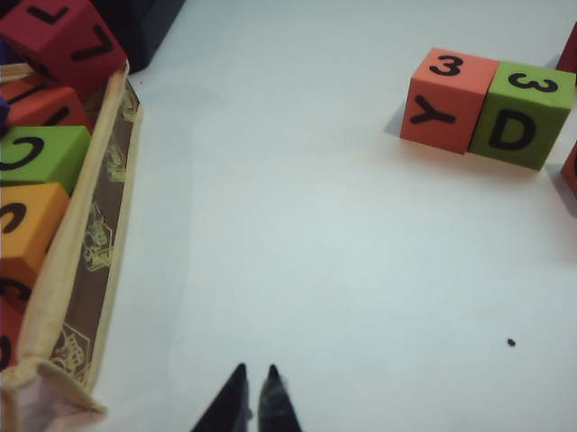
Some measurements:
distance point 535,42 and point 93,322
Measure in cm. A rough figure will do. 47 cm.
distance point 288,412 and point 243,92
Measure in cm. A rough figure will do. 34 cm.
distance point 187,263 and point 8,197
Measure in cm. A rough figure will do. 10 cm.
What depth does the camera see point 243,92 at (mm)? 379 mm.
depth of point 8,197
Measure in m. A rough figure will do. 0.22 m.
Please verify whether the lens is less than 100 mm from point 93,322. No.
